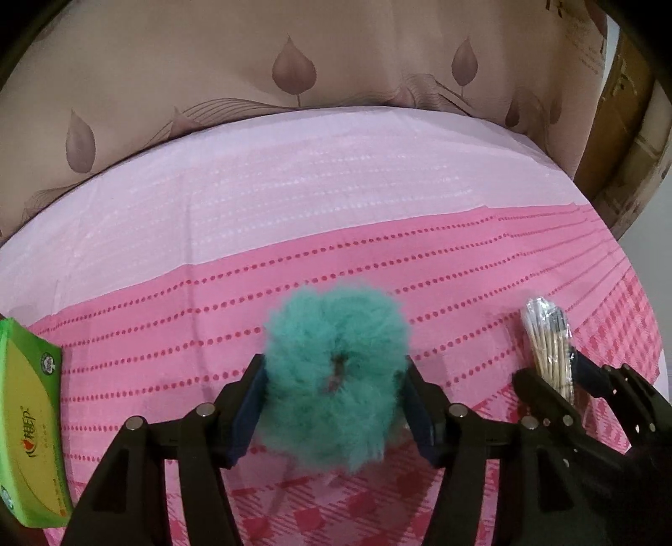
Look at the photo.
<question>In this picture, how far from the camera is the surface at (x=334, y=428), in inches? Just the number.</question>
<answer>3.5</answer>
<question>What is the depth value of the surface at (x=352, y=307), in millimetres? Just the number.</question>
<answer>118</answer>
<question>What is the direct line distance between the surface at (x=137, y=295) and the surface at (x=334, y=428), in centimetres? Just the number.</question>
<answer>14.6</answer>
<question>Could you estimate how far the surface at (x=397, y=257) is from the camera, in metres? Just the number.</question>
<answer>0.160</answer>
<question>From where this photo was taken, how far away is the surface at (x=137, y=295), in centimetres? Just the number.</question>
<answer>13.5</answer>
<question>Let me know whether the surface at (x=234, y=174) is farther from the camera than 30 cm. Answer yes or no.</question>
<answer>no</answer>
